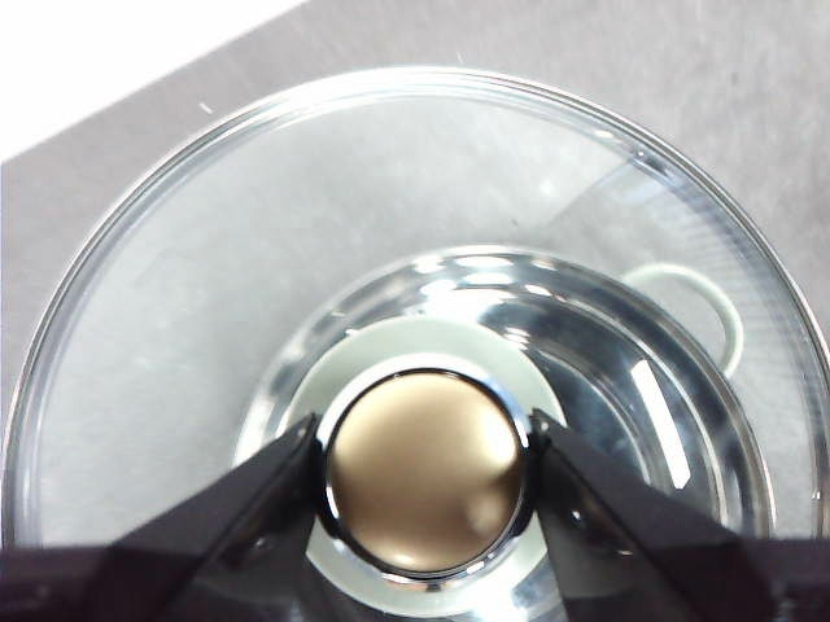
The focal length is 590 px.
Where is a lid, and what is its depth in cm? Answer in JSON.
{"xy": [177, 340], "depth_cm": 47.0}
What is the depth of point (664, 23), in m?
0.519
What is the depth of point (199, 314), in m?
0.475
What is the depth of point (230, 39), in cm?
53.8
